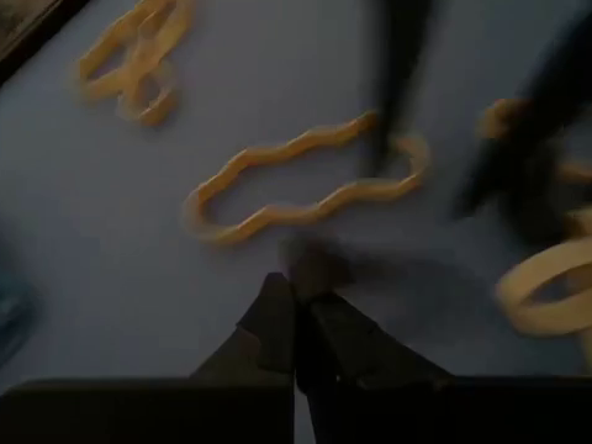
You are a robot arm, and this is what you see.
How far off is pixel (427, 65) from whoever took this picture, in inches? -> 11.2 in
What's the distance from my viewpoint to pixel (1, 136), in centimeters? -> 36.0 cm
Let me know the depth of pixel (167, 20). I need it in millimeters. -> 366 mm
